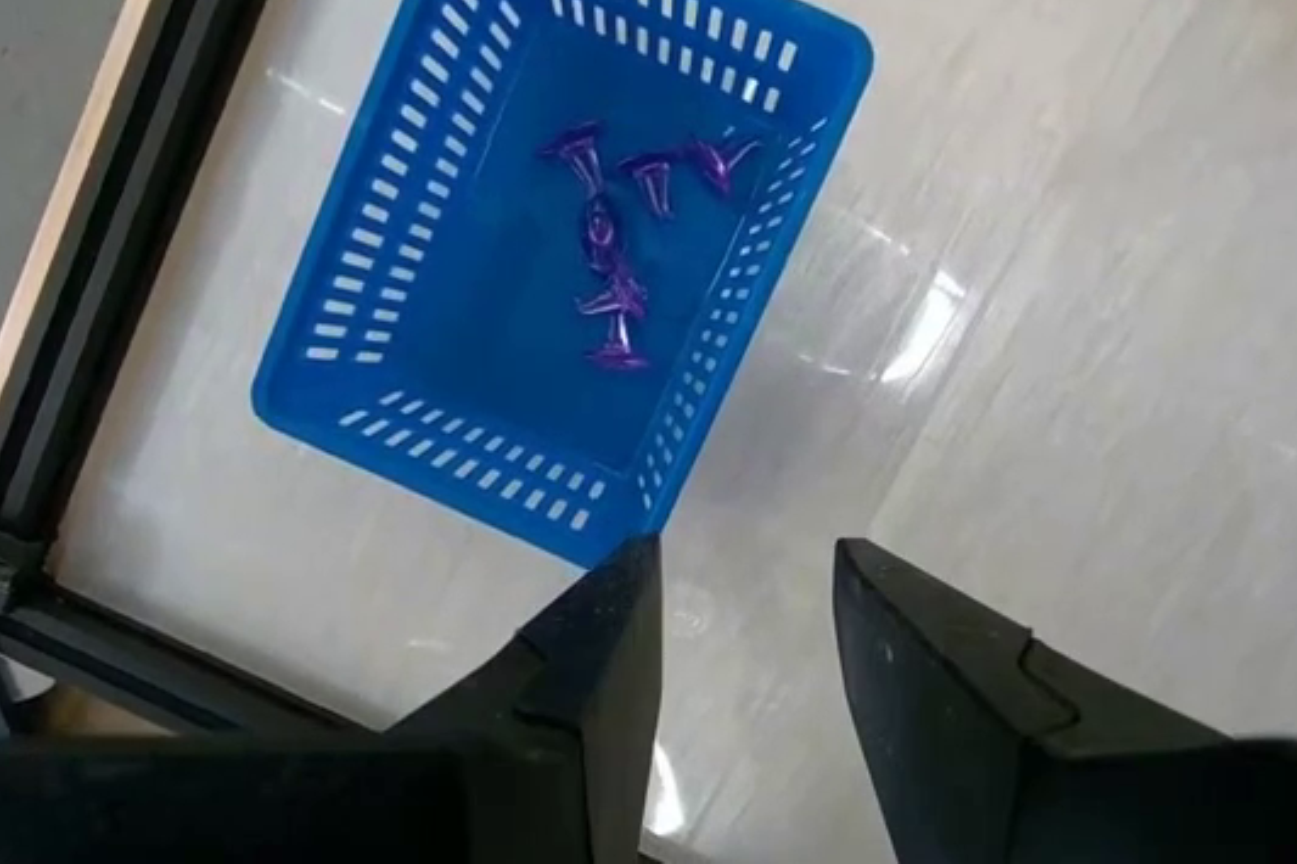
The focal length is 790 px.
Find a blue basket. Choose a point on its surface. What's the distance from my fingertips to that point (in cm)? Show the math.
Where the fingertips would meet: pixel (751, 571), depth ≈ 11.0 cm
Blue basket: pixel (431, 378), depth ≈ 25.4 cm
Ahead = object depth − fingertip depth = 25.4 − 11.0 = 14.4 cm
Right of the fingertips ≈ -9.0 cm
Down from the fingertips ≈ -3.7 cm
Straight-line distance = √(ahead² + right² + down²) = √(14.4² + (-9.0)² + (-3.7)²) = 17.4 cm
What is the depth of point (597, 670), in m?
0.068
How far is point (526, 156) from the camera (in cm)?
24.6
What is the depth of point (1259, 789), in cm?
3.8
